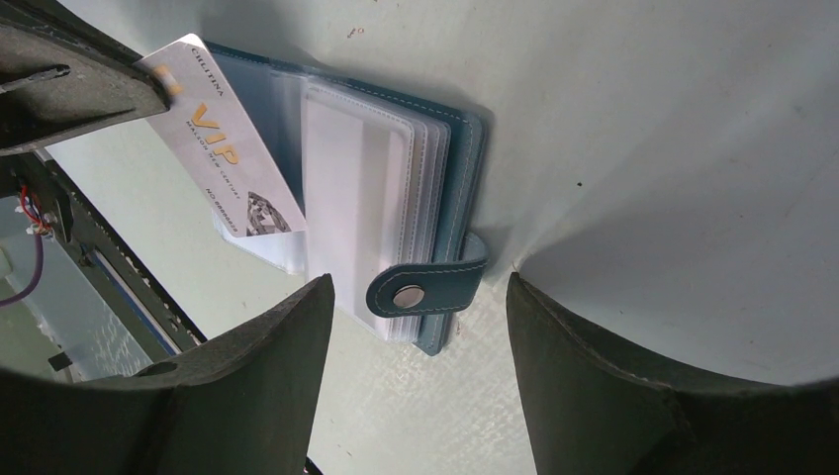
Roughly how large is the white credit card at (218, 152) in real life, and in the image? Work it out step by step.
Real size ≈ 8.6 cm
Edge pixels: (157, 51), (268, 234)
Size in the image = sqrt((268 - 157)^2 + (234 - 51)^2) = 214 px
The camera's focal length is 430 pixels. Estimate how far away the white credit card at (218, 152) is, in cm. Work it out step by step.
Distance = focal length * real size / size in the image = 430 * 8.6 / 214 = 17.3 cm
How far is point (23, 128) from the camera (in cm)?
18.0
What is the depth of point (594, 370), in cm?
7.5
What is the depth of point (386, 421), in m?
0.233
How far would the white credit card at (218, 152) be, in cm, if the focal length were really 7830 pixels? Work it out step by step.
Distance = focal length * real size / size in the image = 7830 * 8.6 / 214 = 314.7 cm
